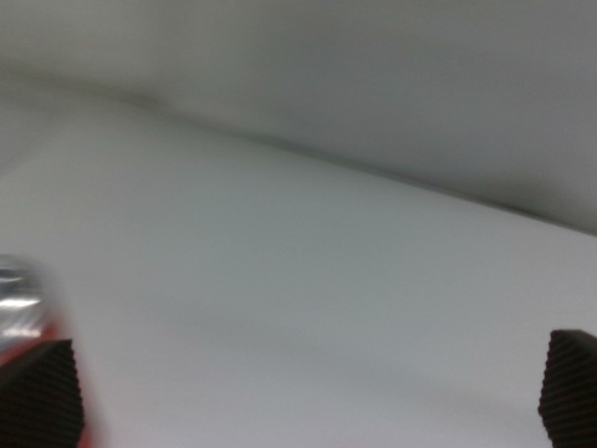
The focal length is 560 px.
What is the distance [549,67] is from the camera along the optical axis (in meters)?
0.438

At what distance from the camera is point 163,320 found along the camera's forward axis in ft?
1.315

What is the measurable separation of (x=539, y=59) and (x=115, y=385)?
1.269ft

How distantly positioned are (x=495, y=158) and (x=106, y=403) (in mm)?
375

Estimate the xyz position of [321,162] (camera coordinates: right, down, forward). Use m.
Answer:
(0.022, -0.059, 0.541)

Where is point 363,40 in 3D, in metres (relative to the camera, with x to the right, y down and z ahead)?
(0.053, -0.150, 0.463)

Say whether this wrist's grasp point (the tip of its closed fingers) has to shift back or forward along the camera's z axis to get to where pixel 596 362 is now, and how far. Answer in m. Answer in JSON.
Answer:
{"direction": "back", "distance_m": 0.018}

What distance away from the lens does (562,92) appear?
44.8 cm

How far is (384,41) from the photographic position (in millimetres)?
459

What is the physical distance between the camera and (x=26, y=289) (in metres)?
0.239

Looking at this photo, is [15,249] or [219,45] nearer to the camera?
[15,249]

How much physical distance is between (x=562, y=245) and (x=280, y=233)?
0.241m

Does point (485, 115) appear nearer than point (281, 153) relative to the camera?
Yes

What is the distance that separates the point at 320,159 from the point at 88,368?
0.288 meters

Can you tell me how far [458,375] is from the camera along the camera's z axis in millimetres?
394

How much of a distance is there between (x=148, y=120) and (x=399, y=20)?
264mm

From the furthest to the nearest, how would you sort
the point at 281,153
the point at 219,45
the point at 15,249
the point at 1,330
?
the point at 281,153 > the point at 219,45 > the point at 15,249 > the point at 1,330

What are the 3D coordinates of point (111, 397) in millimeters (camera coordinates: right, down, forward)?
(-119, 110, 356)

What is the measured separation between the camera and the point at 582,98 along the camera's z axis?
1.469ft

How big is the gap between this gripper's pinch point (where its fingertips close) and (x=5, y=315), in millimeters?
166

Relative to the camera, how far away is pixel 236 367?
38.1cm

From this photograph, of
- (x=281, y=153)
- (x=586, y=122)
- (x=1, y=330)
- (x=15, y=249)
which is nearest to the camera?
(x=1, y=330)

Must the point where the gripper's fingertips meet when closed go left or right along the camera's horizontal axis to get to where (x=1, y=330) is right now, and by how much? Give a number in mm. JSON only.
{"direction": "left", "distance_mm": 124}

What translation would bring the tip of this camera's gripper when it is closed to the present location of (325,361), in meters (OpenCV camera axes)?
(0.013, 0.063, 0.272)

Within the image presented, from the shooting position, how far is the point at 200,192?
0.497 metres

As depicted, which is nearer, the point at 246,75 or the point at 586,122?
the point at 586,122

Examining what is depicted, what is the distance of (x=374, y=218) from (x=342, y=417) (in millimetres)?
187
